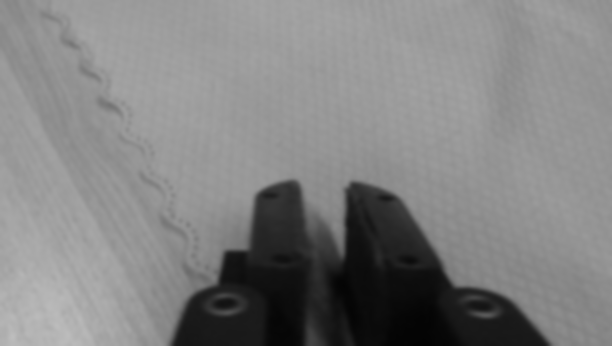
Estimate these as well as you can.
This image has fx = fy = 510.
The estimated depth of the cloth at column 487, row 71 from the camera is 14.4 cm.
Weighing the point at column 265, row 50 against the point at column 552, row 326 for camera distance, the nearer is the point at column 552, row 326.
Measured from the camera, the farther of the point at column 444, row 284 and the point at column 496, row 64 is the point at column 496, row 64.
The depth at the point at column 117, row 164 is 12.5 cm.
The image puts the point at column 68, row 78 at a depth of 13.9 cm.
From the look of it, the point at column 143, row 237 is 11.4 cm from the camera.
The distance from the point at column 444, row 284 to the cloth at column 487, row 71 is 8.7 cm.
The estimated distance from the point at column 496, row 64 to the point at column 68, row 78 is 11.8 cm.
